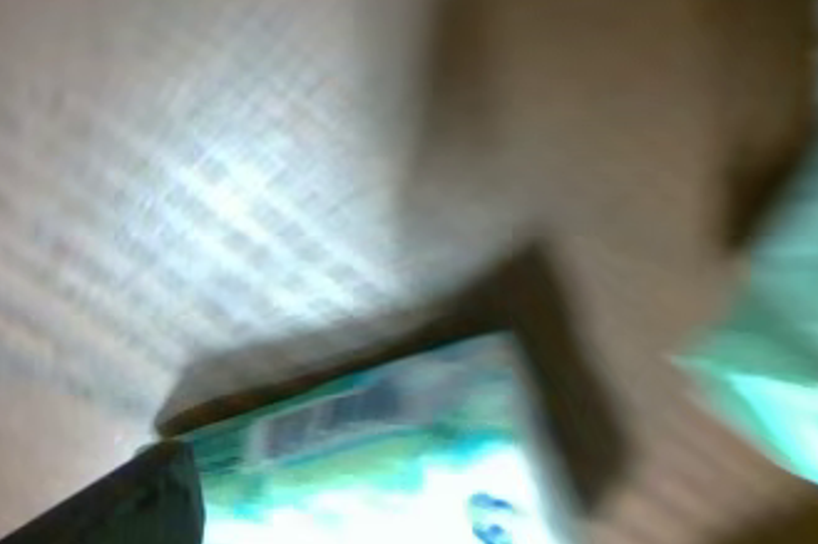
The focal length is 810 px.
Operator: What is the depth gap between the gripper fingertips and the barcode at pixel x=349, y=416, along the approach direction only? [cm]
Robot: approx. 3.6 cm
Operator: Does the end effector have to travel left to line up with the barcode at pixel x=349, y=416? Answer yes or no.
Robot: yes
